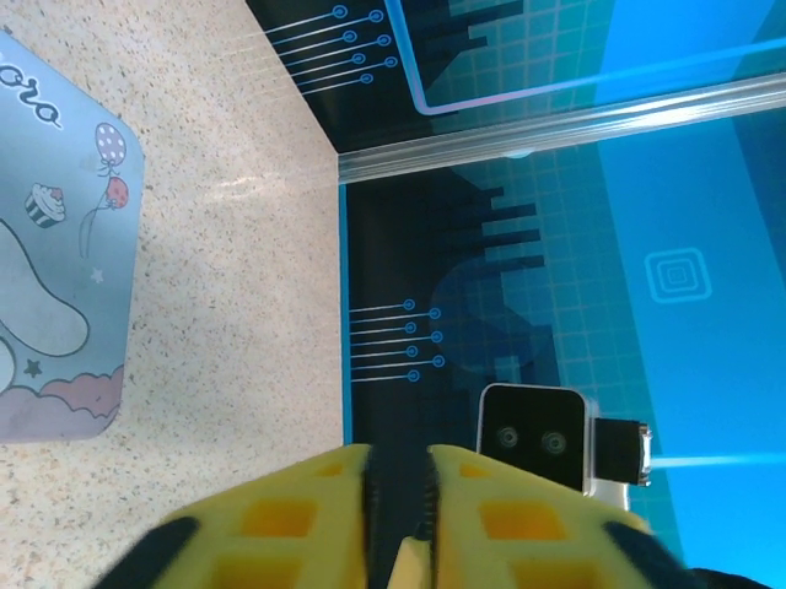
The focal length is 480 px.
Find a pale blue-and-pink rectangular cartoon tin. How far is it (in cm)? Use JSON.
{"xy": [71, 162], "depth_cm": 17.2}
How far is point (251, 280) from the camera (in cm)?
44.8
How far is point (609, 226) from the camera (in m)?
0.713
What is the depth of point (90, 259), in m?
0.175
